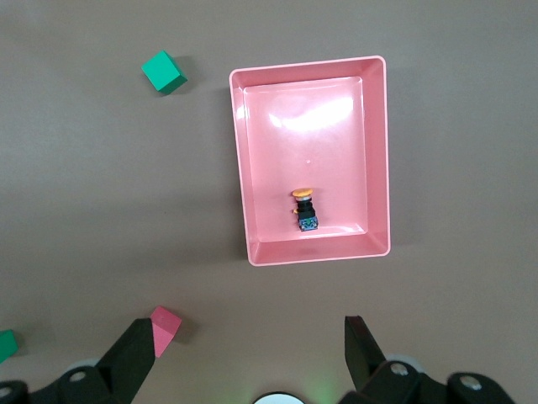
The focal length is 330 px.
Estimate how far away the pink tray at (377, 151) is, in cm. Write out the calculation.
Real size ≈ 32.7 cm
Opposite edges: (306, 63), (324, 260)
Apparent size = √((324 - 306)² + (260 - 63)²) = 198 px
Depth = focal length × real size / apparent size = 330 × 32.7 / 198 = 54.5 cm
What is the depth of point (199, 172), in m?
0.629
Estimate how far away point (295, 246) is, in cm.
62.2
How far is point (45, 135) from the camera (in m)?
0.620
